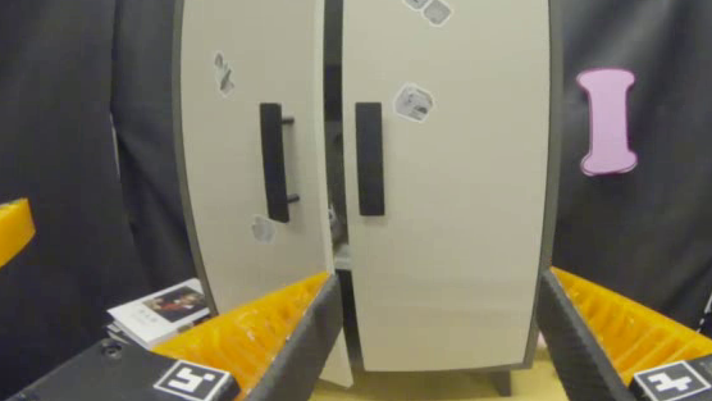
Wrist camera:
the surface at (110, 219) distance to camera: 42.0in
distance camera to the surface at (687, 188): 35.4in
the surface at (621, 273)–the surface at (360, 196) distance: 38.5in
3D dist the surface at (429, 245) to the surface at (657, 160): 33.4in
